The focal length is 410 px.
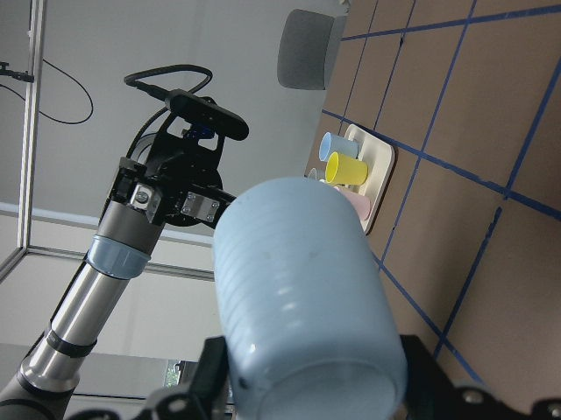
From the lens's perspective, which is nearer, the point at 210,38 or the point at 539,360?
the point at 539,360

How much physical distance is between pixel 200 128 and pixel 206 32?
1.82 metres

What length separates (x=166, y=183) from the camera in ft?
1.20

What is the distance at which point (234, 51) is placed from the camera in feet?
6.83

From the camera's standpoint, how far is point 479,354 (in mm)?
547

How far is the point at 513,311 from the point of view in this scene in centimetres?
50.7

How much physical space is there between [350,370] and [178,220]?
0.843 ft

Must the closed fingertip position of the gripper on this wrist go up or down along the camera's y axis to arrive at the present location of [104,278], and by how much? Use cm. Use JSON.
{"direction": "down", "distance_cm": 2.7}

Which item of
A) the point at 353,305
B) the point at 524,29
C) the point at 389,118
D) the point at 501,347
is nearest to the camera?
the point at 353,305

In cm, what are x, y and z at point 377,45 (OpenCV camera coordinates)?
(24.9, -43.3, 106.7)

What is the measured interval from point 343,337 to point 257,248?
4.2 centimetres

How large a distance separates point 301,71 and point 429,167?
1393mm

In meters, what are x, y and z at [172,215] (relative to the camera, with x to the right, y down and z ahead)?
(-0.093, 0.005, 0.346)

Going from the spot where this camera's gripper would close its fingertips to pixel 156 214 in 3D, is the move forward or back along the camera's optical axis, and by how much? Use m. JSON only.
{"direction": "forward", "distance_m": 0.176}

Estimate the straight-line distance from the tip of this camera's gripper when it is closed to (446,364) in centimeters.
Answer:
53.1

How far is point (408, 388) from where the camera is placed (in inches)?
5.40

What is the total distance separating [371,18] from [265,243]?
117.1 cm

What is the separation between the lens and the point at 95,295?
1.667 ft

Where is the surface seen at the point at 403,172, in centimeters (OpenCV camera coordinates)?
(24.5, -7.5, 82.4)

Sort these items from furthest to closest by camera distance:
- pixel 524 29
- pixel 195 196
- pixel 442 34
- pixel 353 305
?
pixel 442 34 → pixel 524 29 → pixel 195 196 → pixel 353 305

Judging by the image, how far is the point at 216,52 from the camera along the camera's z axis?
2076 millimetres

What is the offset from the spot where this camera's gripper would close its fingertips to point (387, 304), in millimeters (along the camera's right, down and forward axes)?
(25, -24, -16)

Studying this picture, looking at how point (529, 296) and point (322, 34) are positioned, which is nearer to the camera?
point (529, 296)

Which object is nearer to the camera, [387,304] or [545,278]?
[387,304]

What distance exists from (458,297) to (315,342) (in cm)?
55.8

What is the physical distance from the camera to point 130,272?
0.51 meters

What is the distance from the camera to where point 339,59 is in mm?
1345
